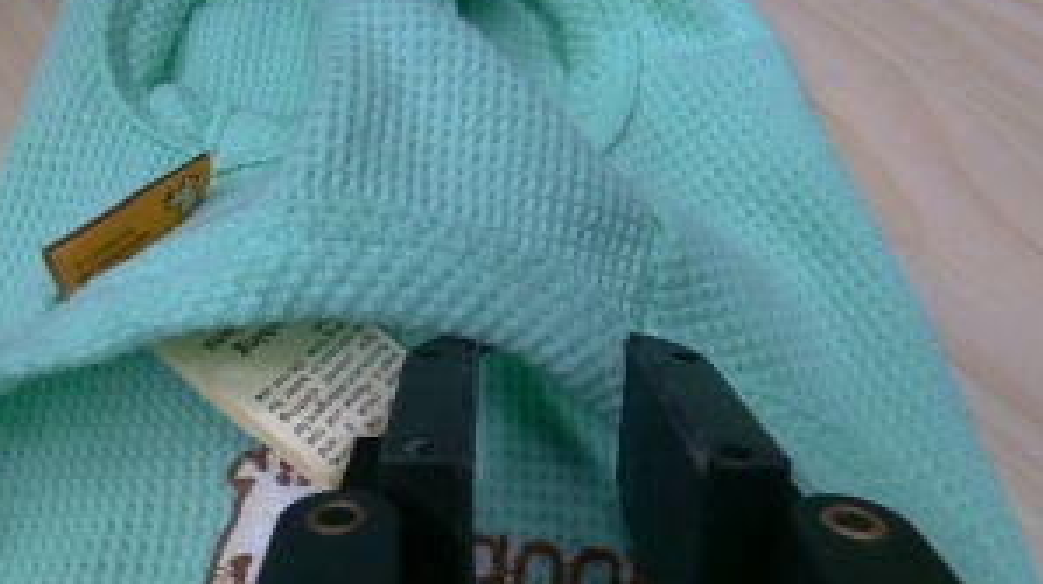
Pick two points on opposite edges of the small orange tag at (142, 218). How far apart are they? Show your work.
Real size ≈ 2.9 cm
Opposite edges: (51, 275), (209, 178)
Size in pixels = √((209 − 51)² + (275 − 178)²) = 185 px
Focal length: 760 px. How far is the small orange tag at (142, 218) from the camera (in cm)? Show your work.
Depth = focal length × real size / size in pixels = 760 × 2.9 / 185 = 11.9 cm
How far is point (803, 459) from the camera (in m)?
0.10
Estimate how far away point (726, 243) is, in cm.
11.7
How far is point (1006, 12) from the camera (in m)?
0.15
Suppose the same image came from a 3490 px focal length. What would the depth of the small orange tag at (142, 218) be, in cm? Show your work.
Depth = focal length × real size / size in pixels = 3490 × 2.9 / 185 = 54.7 cm
